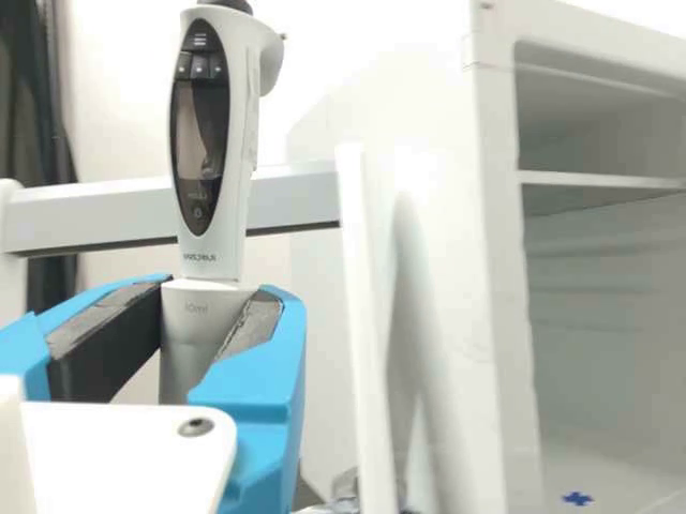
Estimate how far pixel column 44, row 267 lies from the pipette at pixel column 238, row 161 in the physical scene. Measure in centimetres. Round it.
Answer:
About 112 centimetres.
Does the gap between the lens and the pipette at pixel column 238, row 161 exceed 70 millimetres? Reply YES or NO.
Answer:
YES.
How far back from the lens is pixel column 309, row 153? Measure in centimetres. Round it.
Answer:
Close to 53 centimetres.
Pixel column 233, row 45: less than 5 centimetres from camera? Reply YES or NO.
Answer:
NO.
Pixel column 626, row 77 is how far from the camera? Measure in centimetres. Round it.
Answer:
Close to 38 centimetres.
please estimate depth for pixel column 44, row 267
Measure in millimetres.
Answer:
1039 millimetres, roughly.
